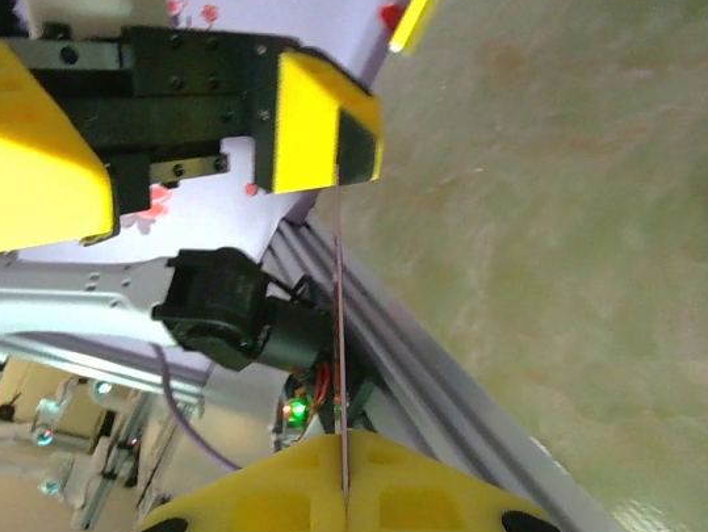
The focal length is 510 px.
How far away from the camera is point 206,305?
0.39 meters

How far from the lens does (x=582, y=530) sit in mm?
221

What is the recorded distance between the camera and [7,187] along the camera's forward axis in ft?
0.35

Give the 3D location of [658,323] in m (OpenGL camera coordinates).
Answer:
(0.130, -0.025, -0.222)

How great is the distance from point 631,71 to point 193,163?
0.787 ft

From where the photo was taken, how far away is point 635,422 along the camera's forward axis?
0.21 meters

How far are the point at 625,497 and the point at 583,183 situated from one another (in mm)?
159

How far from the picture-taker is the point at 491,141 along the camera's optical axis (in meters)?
0.37

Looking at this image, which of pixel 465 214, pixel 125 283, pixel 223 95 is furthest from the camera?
pixel 125 283

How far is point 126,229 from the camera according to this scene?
69.8 cm

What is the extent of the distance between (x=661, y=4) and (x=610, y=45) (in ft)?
0.10

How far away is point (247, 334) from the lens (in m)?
0.41

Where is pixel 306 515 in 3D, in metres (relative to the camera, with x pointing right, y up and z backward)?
(-0.006, -0.033, -0.068)

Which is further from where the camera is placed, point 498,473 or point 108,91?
point 498,473

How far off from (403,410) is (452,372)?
5.3 cm

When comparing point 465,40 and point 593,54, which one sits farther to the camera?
point 465,40

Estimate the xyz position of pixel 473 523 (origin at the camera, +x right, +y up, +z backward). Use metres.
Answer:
(0.015, -0.031, -0.063)

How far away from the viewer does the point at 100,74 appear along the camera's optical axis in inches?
7.09

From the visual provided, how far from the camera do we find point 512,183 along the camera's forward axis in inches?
13.27

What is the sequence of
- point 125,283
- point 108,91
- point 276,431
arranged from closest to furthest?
point 108,91 → point 125,283 → point 276,431

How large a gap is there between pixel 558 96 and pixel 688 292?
0.16 metres

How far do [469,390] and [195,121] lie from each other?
0.701 feet

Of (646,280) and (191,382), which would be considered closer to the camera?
(646,280)
